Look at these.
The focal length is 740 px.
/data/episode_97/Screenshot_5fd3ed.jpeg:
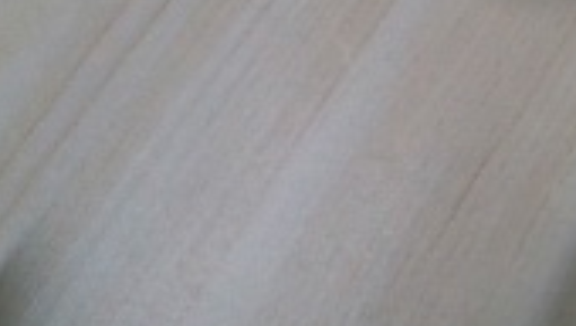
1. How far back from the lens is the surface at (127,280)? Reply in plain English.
Depth: 102 millimeters.
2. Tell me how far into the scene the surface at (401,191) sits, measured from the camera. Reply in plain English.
Looks like 110 millimeters.
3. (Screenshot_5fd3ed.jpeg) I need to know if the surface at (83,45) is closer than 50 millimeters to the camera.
No
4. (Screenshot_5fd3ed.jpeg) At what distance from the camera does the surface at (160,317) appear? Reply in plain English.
I'd estimate 100 millimeters.
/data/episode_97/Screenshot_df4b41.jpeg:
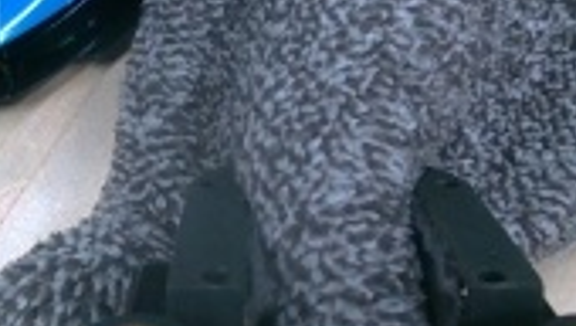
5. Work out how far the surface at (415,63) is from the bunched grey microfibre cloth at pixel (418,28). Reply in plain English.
Roughly 5 millimeters in a straight line.
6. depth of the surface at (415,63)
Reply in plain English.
Roughly 95 millimeters from the viewpoint.
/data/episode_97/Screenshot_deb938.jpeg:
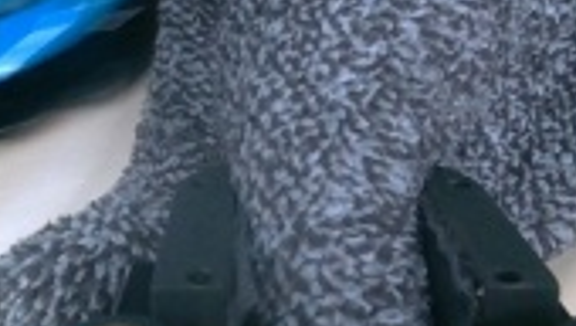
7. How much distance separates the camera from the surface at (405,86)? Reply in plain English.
About 94 millimeters from the camera.
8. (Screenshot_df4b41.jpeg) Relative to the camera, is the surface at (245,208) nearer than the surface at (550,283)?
Yes
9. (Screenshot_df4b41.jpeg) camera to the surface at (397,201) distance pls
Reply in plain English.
Depth: 89 millimeters.
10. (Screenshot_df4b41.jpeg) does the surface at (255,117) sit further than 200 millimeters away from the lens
No
